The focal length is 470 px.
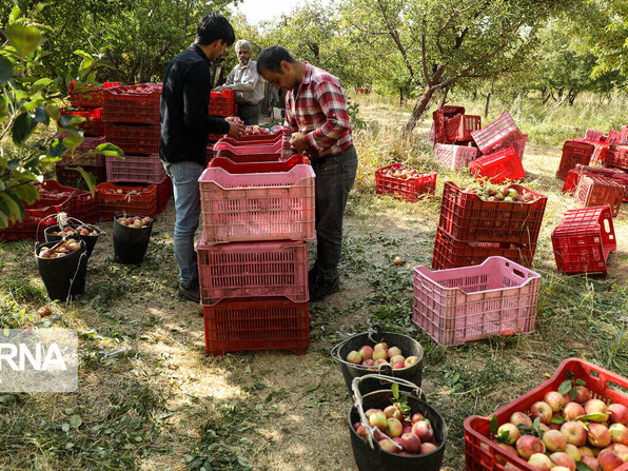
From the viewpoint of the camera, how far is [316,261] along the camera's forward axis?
4690 mm

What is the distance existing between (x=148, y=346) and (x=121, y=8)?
6.43 meters

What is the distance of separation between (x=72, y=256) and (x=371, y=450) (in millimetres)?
3205

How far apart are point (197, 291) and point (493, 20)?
26.1 feet

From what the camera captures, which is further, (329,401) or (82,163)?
(82,163)

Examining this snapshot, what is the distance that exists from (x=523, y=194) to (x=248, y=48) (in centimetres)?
500

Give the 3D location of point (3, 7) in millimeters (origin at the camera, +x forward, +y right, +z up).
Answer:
(6208, -4243, 3112)

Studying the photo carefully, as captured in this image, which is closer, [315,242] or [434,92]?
[315,242]

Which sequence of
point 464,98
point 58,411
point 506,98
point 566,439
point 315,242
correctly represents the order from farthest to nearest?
point 464,98, point 506,98, point 315,242, point 58,411, point 566,439

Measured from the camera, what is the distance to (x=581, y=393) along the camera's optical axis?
273 cm

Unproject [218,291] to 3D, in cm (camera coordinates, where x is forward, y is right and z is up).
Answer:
(345, -71, -41)

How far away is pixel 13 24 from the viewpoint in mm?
1140

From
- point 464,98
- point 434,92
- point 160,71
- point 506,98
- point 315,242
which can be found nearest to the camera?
point 315,242

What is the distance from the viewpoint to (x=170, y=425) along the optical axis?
2912 millimetres

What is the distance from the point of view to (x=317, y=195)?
427 cm

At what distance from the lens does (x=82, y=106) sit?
24.8 feet

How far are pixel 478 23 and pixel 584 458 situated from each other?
8807 millimetres

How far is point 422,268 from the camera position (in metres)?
4.03

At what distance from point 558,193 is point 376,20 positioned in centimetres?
500

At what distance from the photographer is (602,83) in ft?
70.3

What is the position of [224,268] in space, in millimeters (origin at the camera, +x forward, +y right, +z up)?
(3417, -656, -240)

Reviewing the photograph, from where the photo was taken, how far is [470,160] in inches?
363

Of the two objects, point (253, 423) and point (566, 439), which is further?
point (253, 423)
